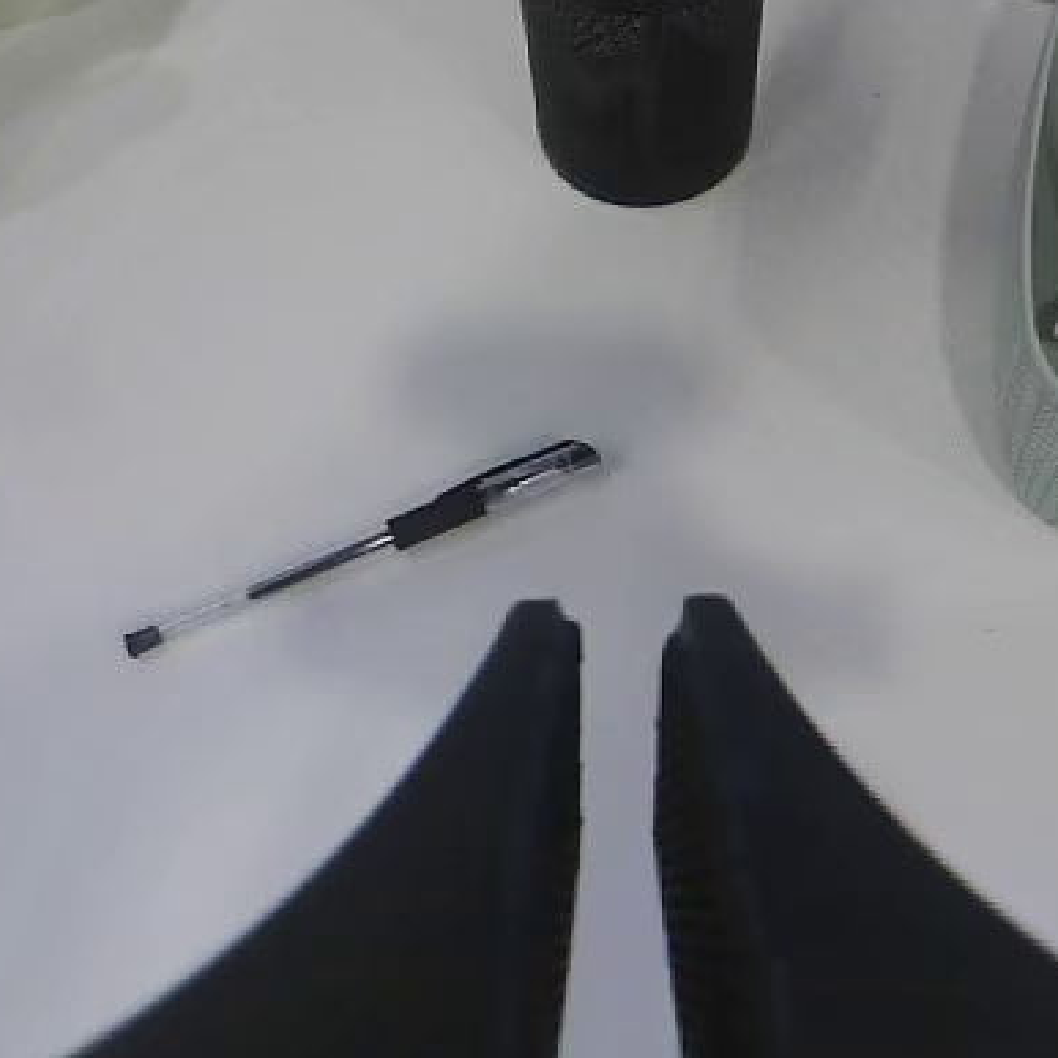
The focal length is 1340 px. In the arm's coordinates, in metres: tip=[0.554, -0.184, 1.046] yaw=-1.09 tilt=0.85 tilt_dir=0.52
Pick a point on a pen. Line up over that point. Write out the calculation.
Pen: pixel (542, 471)
Spot straight below the gripper: (643, 857)
Offset right in the picture ≈ -0.029 m
Offset up in the picture ≈ 0.115 m
Picture right, in the arm's axes = (cos(yaw), sin(yaw)) = (cos(-1.09), sin(-1.09)) = (0.462, -0.887)
Picture up, in the arm's axes = (-sin(yaw), cos(yaw)) = (0.887, 0.462)
Move = offset right × picture right + offset up × picture up = -0.029 × (0.462, -0.887) + 0.115 × (0.887, 0.462) = (0.089, 0.079) m
Goal = tip + move = (0.554, -0.184) + (0.089, 0.079) = (0.643, -0.105) m
Length of the move = √(0.089² + 0.079²) = 0.119 m
Lined up already (within 0.02 m)? 0.119 ≥ 0.02, so no
